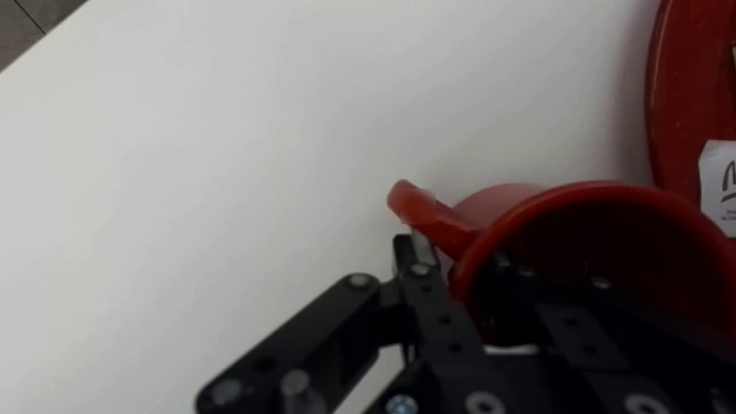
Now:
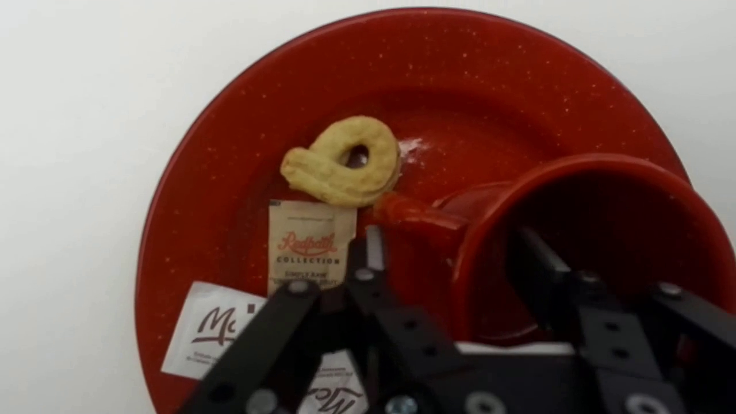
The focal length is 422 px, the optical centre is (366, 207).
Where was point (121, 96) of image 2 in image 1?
out of view
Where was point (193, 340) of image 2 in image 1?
[722, 200]
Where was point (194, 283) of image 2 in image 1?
[707, 142]
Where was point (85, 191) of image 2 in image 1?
[542, 96]
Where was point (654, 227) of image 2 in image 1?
out of view
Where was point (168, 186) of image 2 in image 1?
[666, 49]
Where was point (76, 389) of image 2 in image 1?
hidden
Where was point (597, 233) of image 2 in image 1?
out of view
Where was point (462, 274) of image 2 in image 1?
moved
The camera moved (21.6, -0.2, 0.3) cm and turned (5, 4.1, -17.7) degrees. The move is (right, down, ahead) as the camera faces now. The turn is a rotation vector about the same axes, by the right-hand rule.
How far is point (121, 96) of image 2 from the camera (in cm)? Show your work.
Same point in image 1: out of view, so can't triangulate
Depth by eye ≈ 20.6 cm
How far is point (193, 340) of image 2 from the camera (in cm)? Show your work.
Same point in image 1: (722, 200)
Lens distortion: small
Without the rotation = (722, 200) rotated by (-5, -4.1, 17.7) degrees = (658, 335)
Shift in x = 658 − 193 = 465 px
Pixels from centre = 658 − 366 = 292 px
Depth = (focal length × move right − pixels from centre × move ahead) ÷ shift = (422 × 21.6 − 292 × 0.3) ÷ 465 = (9115.2 − 87.6) ÷ 465 = 9027.6 ÷ 465 = 19.4 cm
